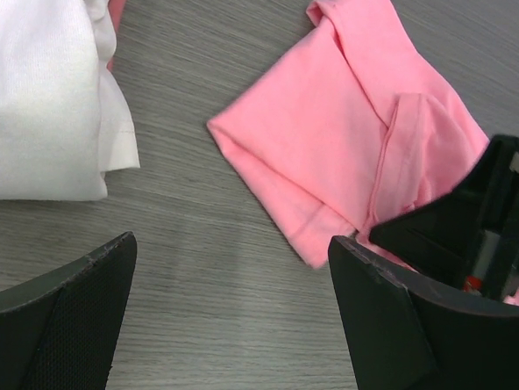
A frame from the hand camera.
Are you pointing at the pink t-shirt @ (348, 139) closely enough that the miss is under 5 centimetres?

no

In which direction and by how much should the end effector translate sideways to align with the white t-shirt @ (24, 87)? Write numbers in words.

eight centimetres to the left

